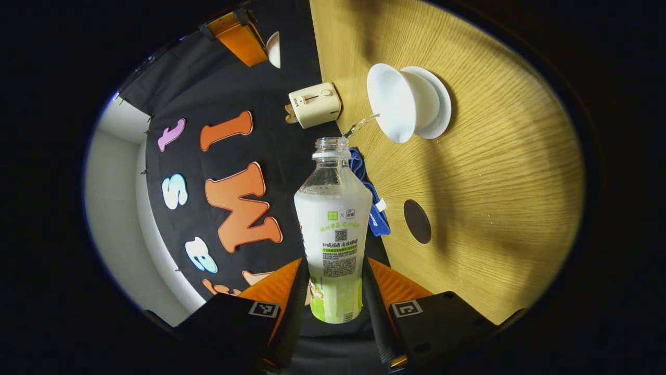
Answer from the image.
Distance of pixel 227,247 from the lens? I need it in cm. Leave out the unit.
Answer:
58.7
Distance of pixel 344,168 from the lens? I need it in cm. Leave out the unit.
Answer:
11.1
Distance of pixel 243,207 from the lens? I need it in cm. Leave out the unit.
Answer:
57.5
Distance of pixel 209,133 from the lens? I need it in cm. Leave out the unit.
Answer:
57.8
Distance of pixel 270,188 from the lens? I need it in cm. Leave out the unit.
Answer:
58.9
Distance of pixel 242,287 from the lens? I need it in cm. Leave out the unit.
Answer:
59.8
